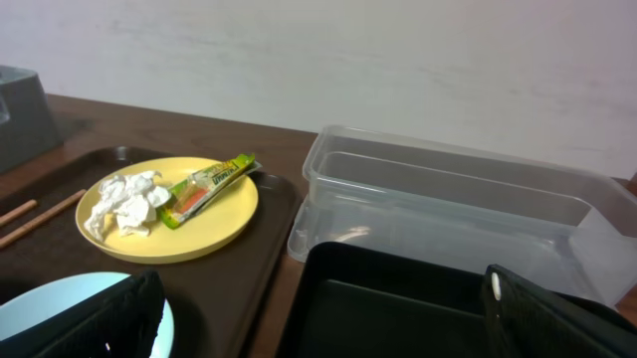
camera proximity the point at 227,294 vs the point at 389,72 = point at 227,294
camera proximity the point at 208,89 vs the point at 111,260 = point at 111,260
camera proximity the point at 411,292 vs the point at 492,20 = point at 411,292
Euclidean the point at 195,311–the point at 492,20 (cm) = 54.8
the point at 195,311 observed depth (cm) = 26.4
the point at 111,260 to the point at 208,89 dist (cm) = 38.6
